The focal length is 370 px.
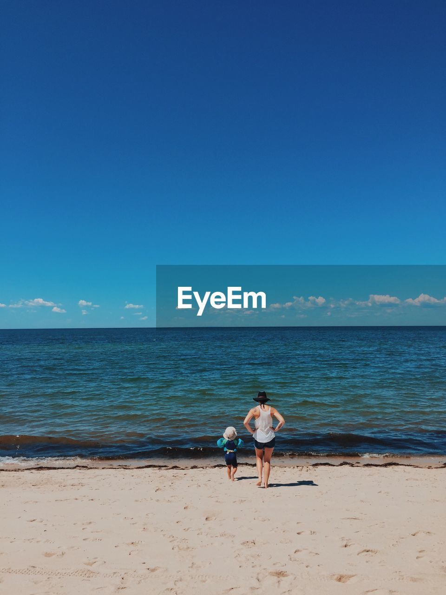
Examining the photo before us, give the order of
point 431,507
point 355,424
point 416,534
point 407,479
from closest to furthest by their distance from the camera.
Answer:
1. point 416,534
2. point 431,507
3. point 407,479
4. point 355,424

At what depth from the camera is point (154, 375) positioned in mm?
26906

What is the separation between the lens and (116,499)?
298 inches

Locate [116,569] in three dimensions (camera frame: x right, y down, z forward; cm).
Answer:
(-137, 352, 477)

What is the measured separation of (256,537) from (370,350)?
4821 cm

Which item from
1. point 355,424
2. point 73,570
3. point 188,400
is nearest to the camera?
point 73,570

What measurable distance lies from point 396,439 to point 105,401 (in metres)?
13.0

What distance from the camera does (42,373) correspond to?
27.8 metres

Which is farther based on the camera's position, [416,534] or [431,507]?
[431,507]

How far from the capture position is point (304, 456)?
1127 cm

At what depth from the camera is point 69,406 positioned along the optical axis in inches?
680

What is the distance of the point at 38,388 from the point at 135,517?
17.8 meters

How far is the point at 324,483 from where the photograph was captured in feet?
28.5

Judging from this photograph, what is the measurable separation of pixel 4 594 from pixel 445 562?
18.0ft

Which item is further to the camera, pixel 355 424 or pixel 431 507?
pixel 355 424

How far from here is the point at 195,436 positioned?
510 inches

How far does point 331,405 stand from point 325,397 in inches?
60.7

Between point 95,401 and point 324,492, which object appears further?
point 95,401

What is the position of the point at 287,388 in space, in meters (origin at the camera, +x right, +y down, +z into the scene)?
(3.71, 5.23, 21.11)

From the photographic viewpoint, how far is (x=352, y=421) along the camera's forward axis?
1457 centimetres

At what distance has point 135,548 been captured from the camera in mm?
5328

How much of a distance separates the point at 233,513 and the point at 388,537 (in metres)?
2.59

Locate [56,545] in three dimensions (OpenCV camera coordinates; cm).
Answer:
(-244, 364, 541)
